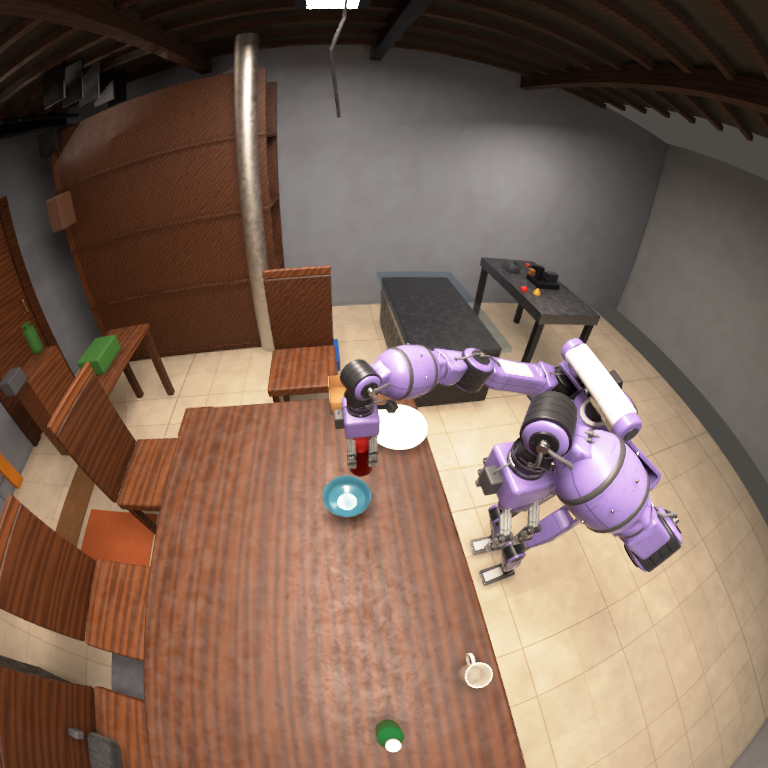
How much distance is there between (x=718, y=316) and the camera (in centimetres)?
260.0

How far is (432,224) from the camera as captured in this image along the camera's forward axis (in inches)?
129.98

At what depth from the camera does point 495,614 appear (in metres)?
1.430

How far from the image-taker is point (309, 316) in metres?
2.165

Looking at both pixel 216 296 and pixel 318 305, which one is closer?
pixel 318 305

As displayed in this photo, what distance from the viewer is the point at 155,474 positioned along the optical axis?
1.423 m

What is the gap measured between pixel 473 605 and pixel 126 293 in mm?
3512

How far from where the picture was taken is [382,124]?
2486mm

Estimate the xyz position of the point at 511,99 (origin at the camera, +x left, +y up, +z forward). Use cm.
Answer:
(-134.7, 300.5, 235.7)

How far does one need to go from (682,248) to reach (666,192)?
899 mm

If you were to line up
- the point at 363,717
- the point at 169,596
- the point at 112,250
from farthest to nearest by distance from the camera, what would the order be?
the point at 112,250
the point at 169,596
the point at 363,717

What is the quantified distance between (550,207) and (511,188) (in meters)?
0.630

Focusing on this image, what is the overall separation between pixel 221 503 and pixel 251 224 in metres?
2.105

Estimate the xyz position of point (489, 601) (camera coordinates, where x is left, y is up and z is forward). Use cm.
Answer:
(-59.0, -121.6, 149.1)

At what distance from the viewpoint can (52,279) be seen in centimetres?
213.1

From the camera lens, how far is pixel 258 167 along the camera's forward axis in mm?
1991

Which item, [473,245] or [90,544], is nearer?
[90,544]

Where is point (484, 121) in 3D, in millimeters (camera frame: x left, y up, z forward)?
(-1045, 2730, 2536)

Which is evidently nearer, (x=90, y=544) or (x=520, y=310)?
(x=90, y=544)

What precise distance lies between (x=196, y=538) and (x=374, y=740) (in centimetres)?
89.6

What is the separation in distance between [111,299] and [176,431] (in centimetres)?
157.7

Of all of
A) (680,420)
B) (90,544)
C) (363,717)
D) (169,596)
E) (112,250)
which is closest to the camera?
(363,717)

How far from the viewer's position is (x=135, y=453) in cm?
149.9
